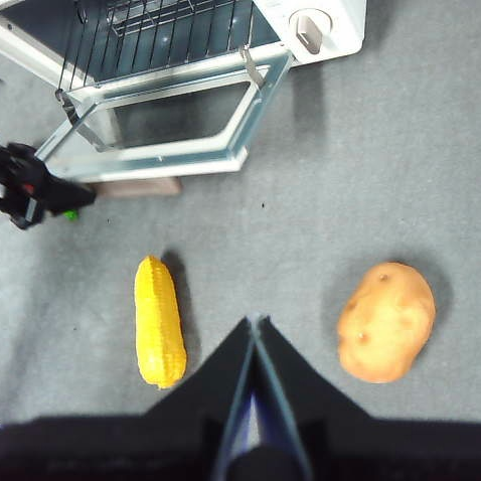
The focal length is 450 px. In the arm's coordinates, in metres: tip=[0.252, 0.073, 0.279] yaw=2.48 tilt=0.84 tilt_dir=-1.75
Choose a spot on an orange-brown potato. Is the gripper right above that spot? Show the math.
Orange-brown potato: at (385, 321)
Going straight down, the gripper lands at: (405, 378)
Offset right in the image ≈ -0.005 m
Offset up in the image ≈ 0.037 m
Image right, in the arm's axes = (cos(yaw), sin(yaw)) = (cos(2.48), sin(2.48)) = (-0.789, 0.614)
Image up, in the arm's axes = (-sin(yaw), cos(yaw)) = (-0.614, -0.789)
Move = offset right * image right + offset up * image up = -0.005 * (-0.789, 0.614) + 0.037 * (-0.614, -0.789) = (-0.019, -0.032) m
Goal = tip + move = (0.252, 0.073) + (-0.019, -0.032) = (0.233, 0.041) m
Distance to move = sqrt((-0.019)^2 + (-0.032)^2) = 0.037 m
Lined up (within 0.02 m)? 0.037 >= 0.02, so no
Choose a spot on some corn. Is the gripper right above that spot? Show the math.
Corn: at (162, 356)
Going straight down, the gripper lands at: (405, 378)
Offset right in the image ≈ -0.219 m
Offset up in the image ≈ 0.021 m
Image right, in the arm's axes = (cos(yaw), sin(yaw)) = (cos(2.48), sin(2.48)) = (-0.789, 0.614)
Image up, in the arm's axes = (-sin(yaw), cos(yaw)) = (-0.614, -0.789)
Move = offset right * image right + offset up * image up = -0.219 * (-0.789, 0.614) + 0.021 * (-0.614, -0.789) = (0.160, -0.151) m
Goal = tip + move = (0.252, 0.073) + (0.160, -0.151) = (0.412, -0.078) m
Distance to move = sqrt(0.160^2 + (-0.151)^2) = 0.220 m
Lined up (within 0.02 m)? 0.220 >= 0.02, so no
